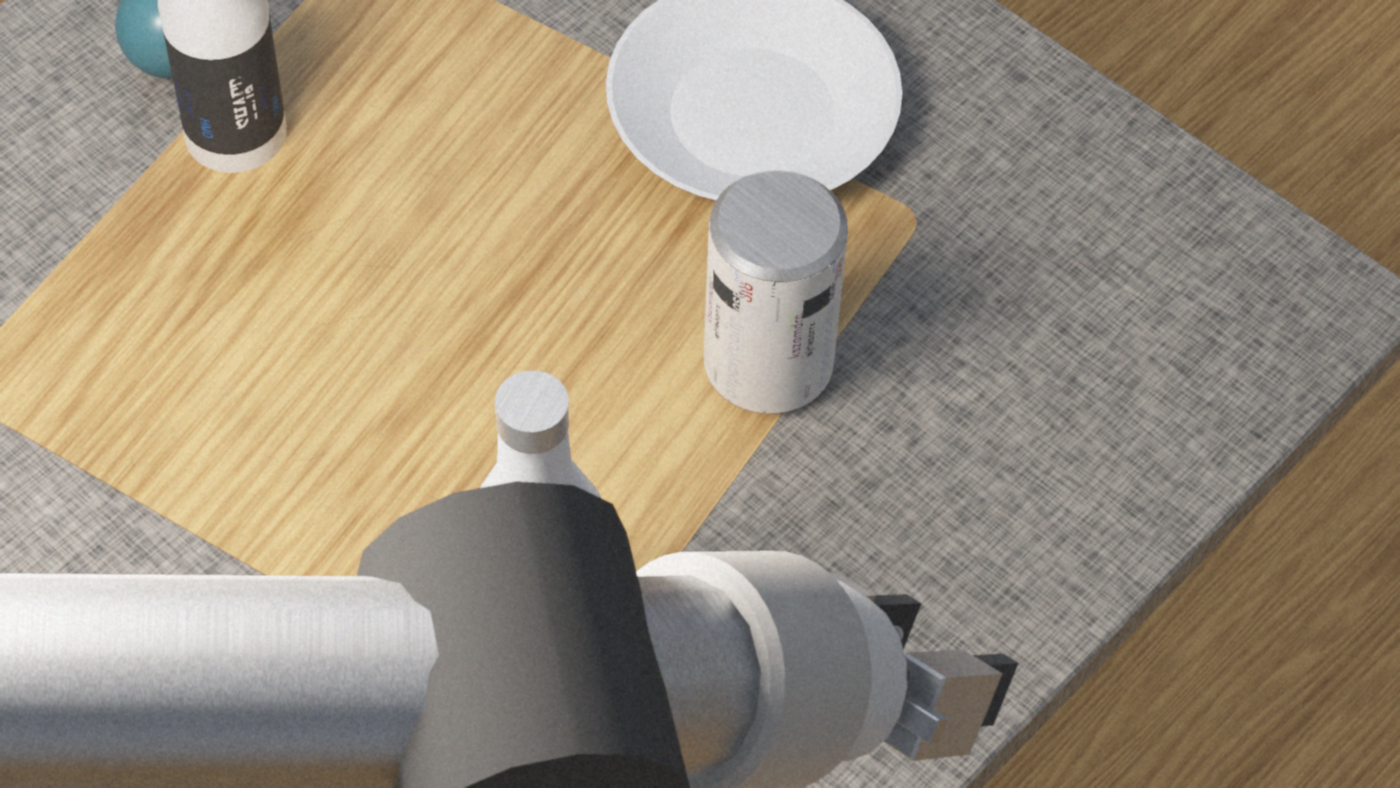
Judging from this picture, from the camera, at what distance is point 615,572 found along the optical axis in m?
0.813

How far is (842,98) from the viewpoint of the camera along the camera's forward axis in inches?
62.14

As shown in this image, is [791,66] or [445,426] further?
[791,66]

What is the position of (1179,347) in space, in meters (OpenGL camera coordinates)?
(0.246, 0.024, -1.502)

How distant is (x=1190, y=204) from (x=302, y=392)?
0.478 m

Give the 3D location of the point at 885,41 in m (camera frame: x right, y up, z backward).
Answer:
(0.100, 0.190, -1.577)

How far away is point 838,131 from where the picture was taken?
1.566 meters

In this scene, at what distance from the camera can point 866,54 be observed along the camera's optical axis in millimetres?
1580

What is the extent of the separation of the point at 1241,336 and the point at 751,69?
303 millimetres

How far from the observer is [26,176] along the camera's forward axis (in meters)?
1.547

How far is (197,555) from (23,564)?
0.084 m

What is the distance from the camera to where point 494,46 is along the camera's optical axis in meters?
1.602

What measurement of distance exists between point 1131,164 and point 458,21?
37.6 centimetres

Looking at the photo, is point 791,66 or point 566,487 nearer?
point 566,487

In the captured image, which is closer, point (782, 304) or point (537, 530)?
point (537, 530)

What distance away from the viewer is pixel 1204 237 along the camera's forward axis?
5.058ft

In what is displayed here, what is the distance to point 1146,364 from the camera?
4.908ft

